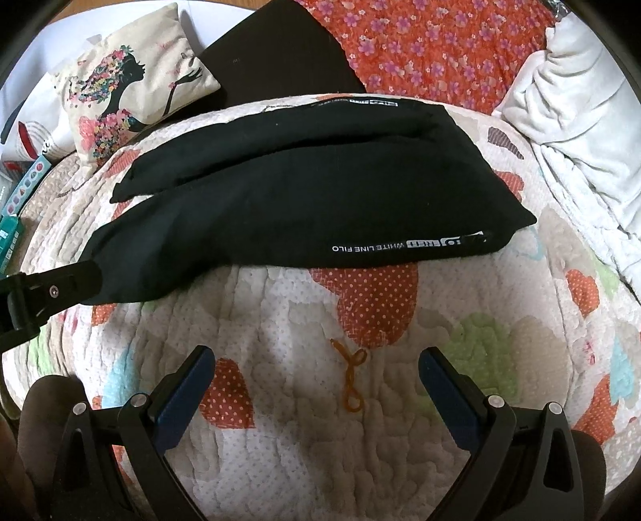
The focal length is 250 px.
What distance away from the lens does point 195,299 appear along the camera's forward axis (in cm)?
17.1

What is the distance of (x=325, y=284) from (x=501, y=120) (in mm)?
507

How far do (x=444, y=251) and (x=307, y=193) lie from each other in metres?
0.122

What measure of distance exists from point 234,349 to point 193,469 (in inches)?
3.65

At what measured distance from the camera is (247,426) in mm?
123

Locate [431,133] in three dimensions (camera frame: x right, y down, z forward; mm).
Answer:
(141, -175, 244)

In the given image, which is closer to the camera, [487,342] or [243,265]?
[487,342]

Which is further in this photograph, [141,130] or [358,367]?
[141,130]

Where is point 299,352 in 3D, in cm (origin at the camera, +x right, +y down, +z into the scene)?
(-1.1, 4.7, 14.4)

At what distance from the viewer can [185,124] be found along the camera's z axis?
15.29 inches

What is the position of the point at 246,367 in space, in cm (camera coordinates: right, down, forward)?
(-4.4, 5.7, 14.2)

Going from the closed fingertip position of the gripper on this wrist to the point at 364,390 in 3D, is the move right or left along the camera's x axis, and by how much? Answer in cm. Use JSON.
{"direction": "right", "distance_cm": 2.6}

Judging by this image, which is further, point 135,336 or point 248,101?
point 248,101

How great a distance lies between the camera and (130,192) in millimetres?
274

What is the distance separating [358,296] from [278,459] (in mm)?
116

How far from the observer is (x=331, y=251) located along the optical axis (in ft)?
0.580

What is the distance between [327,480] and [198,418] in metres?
0.088

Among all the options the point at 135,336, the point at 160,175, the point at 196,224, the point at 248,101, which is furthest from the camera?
the point at 248,101

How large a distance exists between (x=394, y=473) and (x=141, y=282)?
0.248 metres

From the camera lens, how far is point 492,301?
153 millimetres

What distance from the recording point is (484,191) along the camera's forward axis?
195 mm

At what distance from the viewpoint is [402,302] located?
6.26 inches

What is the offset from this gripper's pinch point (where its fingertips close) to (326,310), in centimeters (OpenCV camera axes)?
(0.5, -1.4, 2.9)

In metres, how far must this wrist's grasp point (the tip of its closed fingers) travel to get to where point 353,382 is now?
0.033

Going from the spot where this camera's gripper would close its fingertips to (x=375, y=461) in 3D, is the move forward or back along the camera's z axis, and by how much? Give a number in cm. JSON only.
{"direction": "back", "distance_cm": 2.2}

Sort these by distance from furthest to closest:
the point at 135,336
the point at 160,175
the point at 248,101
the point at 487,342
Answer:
the point at 248,101 > the point at 160,175 > the point at 135,336 > the point at 487,342

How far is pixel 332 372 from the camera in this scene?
13.7 centimetres
